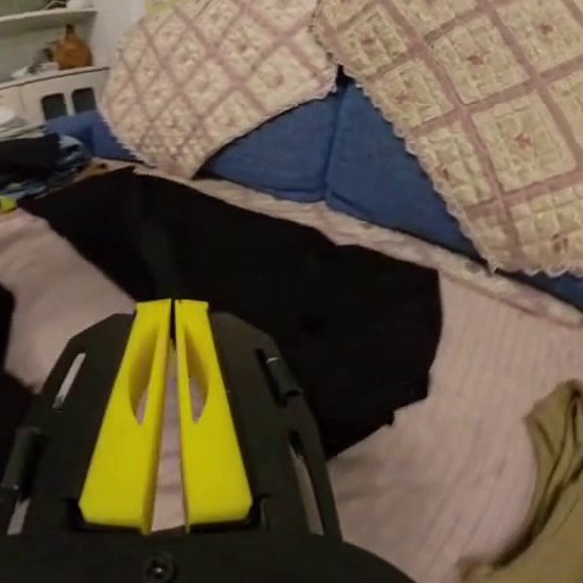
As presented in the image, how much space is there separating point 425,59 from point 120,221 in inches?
29.35

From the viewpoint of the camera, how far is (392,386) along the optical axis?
0.391m

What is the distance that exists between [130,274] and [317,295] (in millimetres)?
314

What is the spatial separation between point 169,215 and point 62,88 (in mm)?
1517

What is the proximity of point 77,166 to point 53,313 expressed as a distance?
2.678 feet

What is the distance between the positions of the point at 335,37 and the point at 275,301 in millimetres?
672

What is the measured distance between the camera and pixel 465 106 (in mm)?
569

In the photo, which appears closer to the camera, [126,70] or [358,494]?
[358,494]

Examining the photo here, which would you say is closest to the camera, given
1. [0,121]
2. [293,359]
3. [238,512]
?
[238,512]

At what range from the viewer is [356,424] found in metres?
0.341

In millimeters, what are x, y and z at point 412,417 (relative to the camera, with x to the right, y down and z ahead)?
(140, 134, 367)

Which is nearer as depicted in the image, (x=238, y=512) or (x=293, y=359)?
(x=238, y=512)

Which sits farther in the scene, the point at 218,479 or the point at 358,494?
the point at 358,494

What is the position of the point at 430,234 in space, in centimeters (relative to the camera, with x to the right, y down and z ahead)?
(28.6, -11.4, 68.9)

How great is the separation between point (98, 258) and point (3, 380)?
365 millimetres

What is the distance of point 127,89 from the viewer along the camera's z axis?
111.1 centimetres

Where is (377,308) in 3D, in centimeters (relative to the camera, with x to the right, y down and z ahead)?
(12.1, 2.3, 48.9)

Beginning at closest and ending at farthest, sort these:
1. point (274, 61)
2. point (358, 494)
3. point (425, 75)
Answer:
point (358, 494)
point (425, 75)
point (274, 61)

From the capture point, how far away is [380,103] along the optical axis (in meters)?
0.667

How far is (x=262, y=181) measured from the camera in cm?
88.8

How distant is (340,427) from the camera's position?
1.101 feet

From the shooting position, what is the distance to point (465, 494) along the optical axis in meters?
0.294

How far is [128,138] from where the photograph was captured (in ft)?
3.588
